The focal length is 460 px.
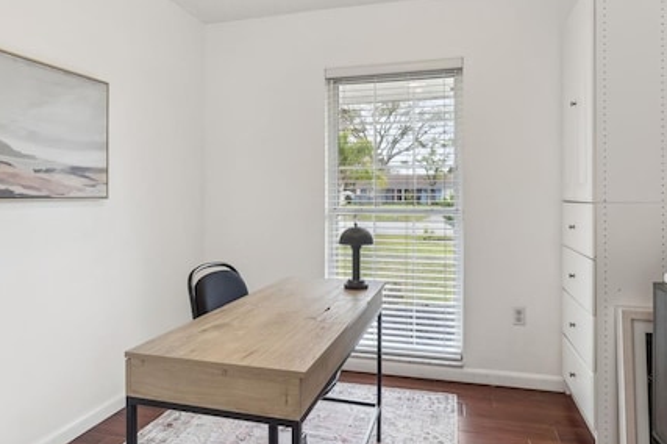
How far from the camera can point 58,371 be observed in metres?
2.49

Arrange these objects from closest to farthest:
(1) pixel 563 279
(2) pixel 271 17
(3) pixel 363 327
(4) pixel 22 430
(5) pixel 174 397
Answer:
(5) pixel 174 397, (3) pixel 363 327, (4) pixel 22 430, (1) pixel 563 279, (2) pixel 271 17

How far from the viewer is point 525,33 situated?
292 centimetres

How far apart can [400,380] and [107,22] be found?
2.96 m

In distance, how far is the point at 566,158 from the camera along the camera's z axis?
2762 millimetres

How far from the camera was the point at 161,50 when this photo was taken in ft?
10.4

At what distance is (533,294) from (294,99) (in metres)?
2.20

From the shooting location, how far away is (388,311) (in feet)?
11.2

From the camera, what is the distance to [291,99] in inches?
137

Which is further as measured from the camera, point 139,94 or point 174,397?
point 139,94

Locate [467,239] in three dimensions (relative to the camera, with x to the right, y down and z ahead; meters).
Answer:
(0.93, 0.12, 3.14)

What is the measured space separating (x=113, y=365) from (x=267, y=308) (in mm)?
1486

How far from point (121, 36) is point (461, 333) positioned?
2.95 meters

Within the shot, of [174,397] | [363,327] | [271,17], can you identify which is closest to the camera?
[174,397]

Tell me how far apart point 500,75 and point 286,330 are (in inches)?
91.2

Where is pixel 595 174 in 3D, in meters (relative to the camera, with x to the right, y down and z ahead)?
(1.30, -0.24, 2.21)

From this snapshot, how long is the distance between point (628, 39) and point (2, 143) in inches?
115

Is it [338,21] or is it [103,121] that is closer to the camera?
[103,121]

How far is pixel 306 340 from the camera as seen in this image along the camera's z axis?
1.53 m

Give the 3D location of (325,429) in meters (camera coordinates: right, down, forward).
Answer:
(-0.04, 1.12, 2.58)

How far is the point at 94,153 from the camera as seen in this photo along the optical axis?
8.54 feet

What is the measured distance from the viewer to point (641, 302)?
2219 millimetres
